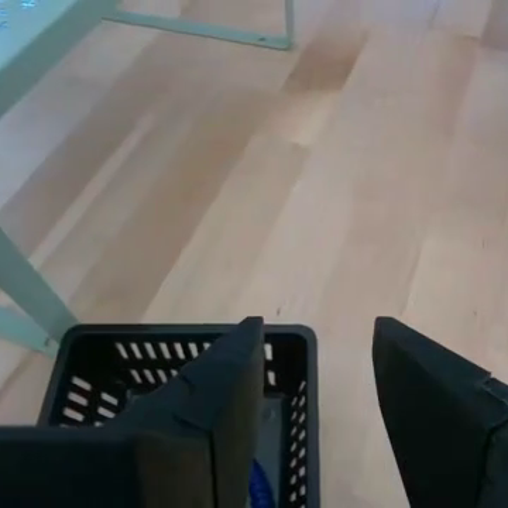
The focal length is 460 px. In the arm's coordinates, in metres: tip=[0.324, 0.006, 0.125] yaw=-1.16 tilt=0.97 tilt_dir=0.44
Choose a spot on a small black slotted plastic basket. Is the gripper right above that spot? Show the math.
Small black slotted plastic basket: at (119, 359)
Where the gripper would land: (310, 430)
Error right in the picture ≈ -0.088 m
Error up in the picture ≈ 0.038 m
Picture right, in the arm's axes = (cos(yaw), sin(yaw)) = (cos(-1.16), sin(-1.16)) = (0.399, -0.917)
Picture up, in the arm's axes = (-sin(yaw), cos(yaw)) = (0.917, 0.399)
Move = error right * picture right + error up * picture up = -0.088 * (0.399, -0.917) + 0.038 * (0.917, 0.399) = (0.000, 0.096) m
New position = tip + move = (0.324, 0.006) + (0.000, 0.096) = (0.324, 0.102) m
Distance to move = sqrt(0.000^2 + 0.096^2) = 0.096 m
Lined up (within 0.02 m)? 0.096 >= 0.02, so no
